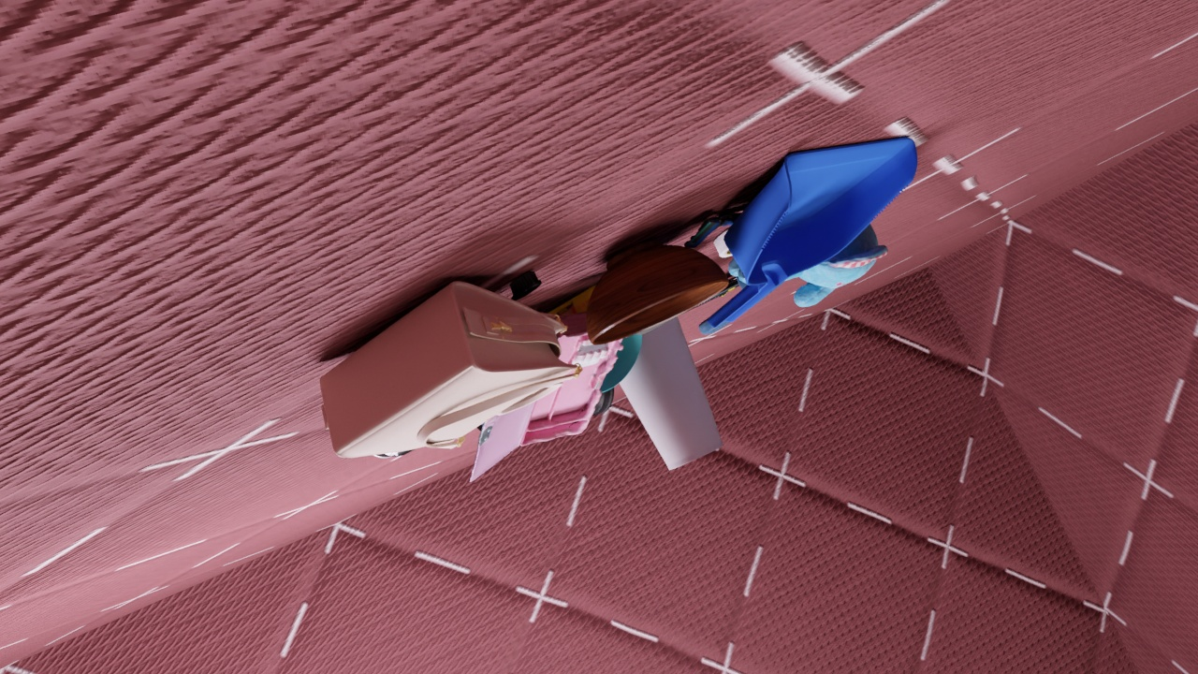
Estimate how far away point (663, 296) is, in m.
0.808
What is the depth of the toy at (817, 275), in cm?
104.2
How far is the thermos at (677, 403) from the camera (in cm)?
116.5
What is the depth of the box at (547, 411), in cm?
97.2
